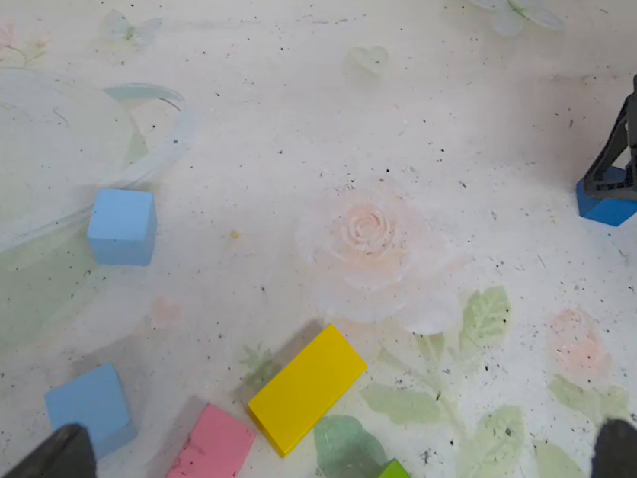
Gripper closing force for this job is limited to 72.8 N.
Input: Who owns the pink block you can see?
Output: I can't tell from the photo.
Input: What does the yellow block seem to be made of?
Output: Painted wood or plastic
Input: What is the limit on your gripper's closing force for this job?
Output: My gripper's closing force is limited to 72.8 N.
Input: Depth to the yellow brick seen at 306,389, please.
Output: Roughly 27.0 centimeters.
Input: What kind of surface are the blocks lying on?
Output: They are on a pale, speckled surface with a faded floral print.
